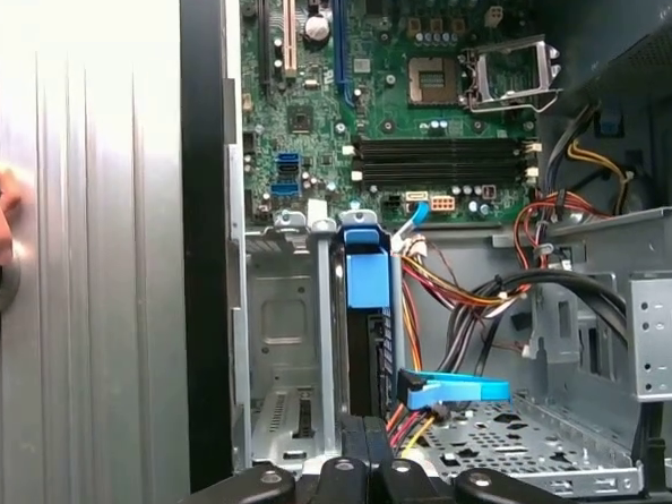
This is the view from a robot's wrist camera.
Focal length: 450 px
<question>How far does the camera sit from the point at (206, 290)? Reply in plain English.</question>
<answer>About 0.203 metres.</answer>
<question>So how far is the point at (16, 39) from the green motherboard at (420, 90)? Reply in plain English.</question>
<answer>Roughly 0.348 metres.</answer>
<question>Give the depth of the ribbed counter at (93, 329) relative to the camera. Reply in plain English.</question>
<answer>The camera is 0.372 metres from the ribbed counter at (93, 329).</answer>
<question>Figure out whether the disk at (365, 329) or the point at (302, 355) is nearer the camera. Reply in plain English.</question>
<answer>It looks like the disk at (365, 329) is nearer.</answer>
<question>Let me know the depth of the point at (563, 223). Reply in plain English.</question>
<answer>Depth: 0.349 metres.</answer>
